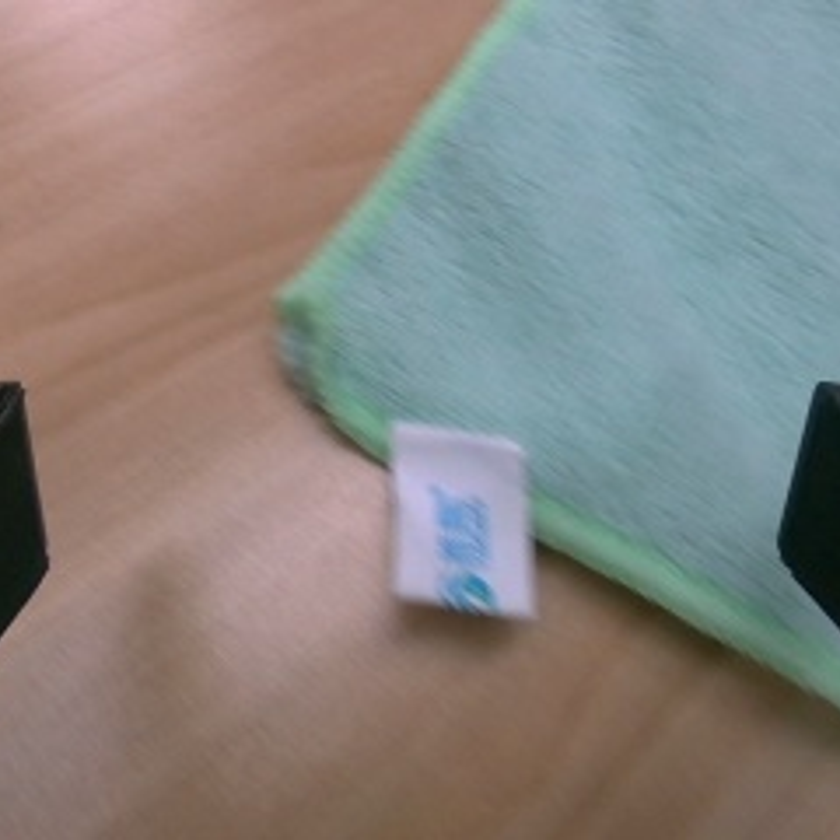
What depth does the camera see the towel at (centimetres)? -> 15.1 cm
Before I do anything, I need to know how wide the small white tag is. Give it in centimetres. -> 2.1 cm
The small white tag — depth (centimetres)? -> 12.0 cm
